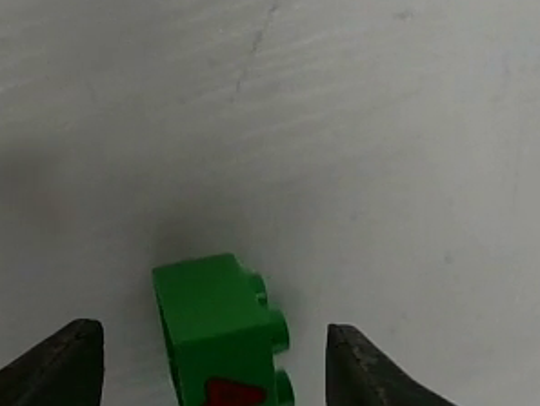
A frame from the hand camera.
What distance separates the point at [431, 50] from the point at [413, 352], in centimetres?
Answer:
Roughly 8.0 cm
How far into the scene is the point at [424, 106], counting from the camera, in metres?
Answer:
Roughly 0.165 m
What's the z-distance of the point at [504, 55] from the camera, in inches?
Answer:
Roughly 6.5 in
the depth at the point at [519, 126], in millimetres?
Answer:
Roughly 174 mm
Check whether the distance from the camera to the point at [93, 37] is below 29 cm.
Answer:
Yep
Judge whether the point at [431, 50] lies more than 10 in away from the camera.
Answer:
Nope
